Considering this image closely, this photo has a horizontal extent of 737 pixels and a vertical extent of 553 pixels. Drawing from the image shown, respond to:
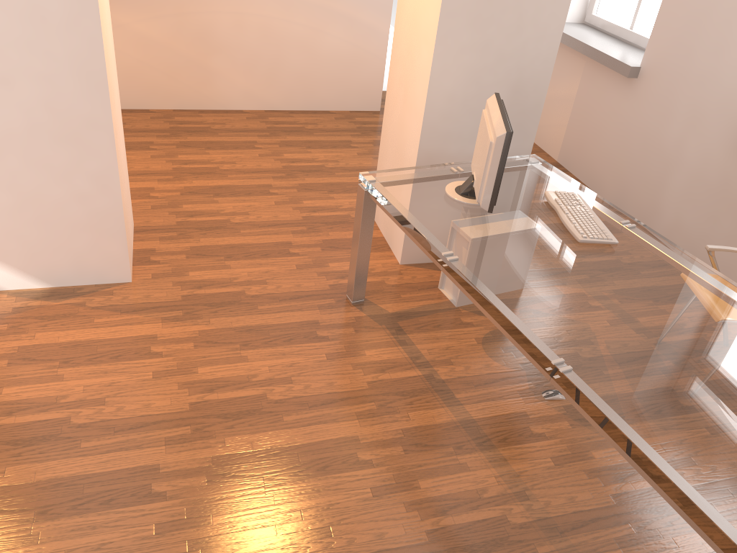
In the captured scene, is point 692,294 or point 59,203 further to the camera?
point 59,203

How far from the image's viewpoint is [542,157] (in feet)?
18.3

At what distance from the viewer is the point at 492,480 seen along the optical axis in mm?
2577

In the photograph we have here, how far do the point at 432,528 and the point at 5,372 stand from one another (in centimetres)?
194

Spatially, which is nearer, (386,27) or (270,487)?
(270,487)

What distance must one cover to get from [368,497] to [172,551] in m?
0.73

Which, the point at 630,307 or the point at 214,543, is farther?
the point at 630,307

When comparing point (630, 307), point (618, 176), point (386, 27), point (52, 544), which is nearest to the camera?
point (52, 544)

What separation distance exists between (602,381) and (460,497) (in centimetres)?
81

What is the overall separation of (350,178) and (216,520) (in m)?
3.02

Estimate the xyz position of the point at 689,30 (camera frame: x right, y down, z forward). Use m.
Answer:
(2.04, -1.56, 4.06)

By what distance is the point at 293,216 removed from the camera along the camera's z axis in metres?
4.23

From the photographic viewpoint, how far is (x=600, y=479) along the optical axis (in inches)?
104

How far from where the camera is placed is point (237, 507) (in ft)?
7.71

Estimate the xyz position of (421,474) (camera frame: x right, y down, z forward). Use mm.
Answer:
(213, 794, 2566)

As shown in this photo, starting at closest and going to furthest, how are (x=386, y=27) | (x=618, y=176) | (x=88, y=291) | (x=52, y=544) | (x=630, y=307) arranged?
(x=52, y=544) < (x=630, y=307) < (x=88, y=291) < (x=618, y=176) < (x=386, y=27)

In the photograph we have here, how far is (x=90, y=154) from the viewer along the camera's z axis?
2.99 m

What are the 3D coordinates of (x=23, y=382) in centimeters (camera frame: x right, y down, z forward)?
(-149, 46, 275)

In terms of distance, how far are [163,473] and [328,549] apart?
2.30 ft

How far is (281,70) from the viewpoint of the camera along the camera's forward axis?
18.6 feet

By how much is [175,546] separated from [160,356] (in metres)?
1.01

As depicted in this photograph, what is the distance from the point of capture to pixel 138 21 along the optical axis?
513 cm

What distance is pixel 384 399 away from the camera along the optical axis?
2.89 m
